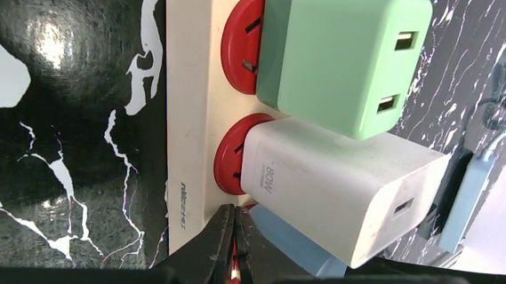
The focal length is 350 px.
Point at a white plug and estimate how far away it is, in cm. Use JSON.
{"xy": [352, 193], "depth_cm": 10.3}
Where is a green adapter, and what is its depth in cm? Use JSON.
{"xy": [340, 47], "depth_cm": 9.6}
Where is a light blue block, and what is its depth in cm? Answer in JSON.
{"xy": [291, 241], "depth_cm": 13.8}
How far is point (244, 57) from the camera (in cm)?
11.9
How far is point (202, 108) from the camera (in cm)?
12.4
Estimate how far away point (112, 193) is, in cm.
14.6
